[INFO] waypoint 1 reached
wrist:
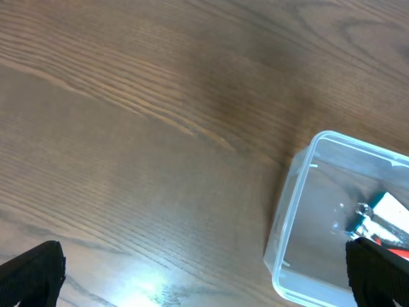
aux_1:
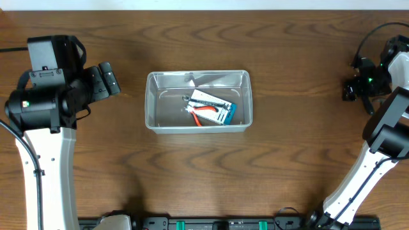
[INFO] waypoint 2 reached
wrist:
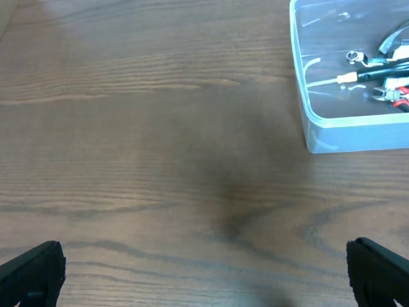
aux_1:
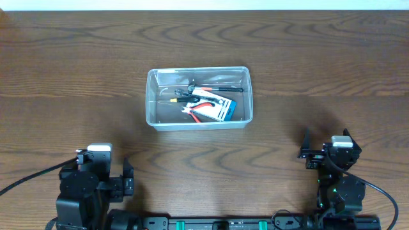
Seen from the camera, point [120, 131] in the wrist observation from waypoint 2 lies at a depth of 0.42 m.
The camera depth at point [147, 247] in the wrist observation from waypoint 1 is 0.37 m.
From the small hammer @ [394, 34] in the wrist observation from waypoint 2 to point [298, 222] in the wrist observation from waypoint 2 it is 0.26 m.
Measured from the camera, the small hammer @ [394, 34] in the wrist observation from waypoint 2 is 0.33 m away.
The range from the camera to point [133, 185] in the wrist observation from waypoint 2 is 0.38 m.
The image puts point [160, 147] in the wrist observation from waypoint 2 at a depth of 0.40 m.
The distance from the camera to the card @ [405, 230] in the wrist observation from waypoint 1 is 0.35 m.
